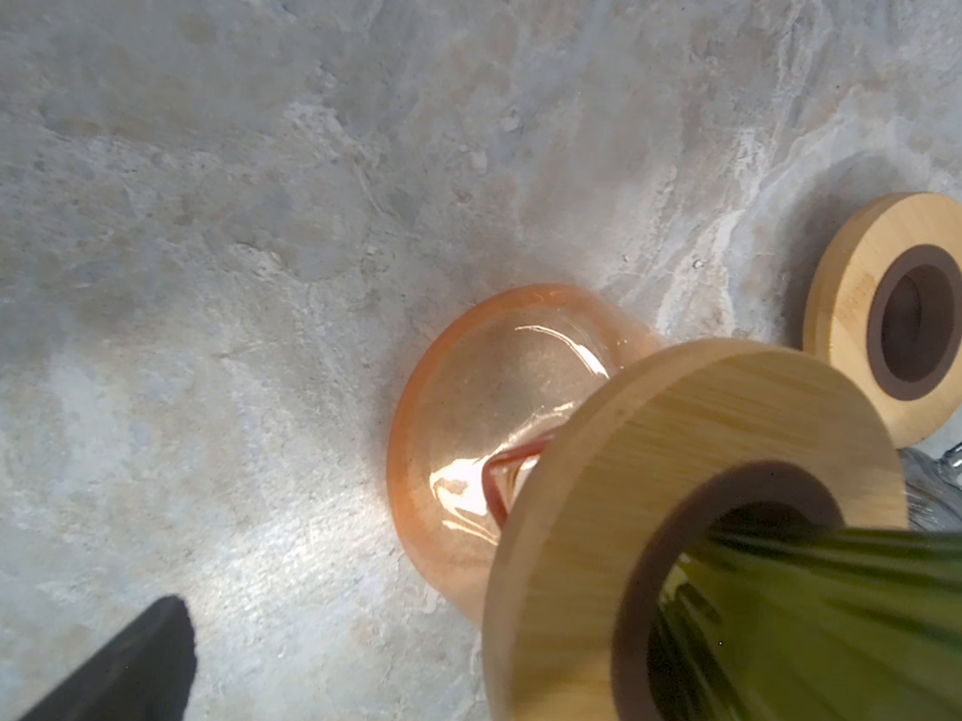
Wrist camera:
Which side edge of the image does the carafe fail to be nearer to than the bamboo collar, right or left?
right
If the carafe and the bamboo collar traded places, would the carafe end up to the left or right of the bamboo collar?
right
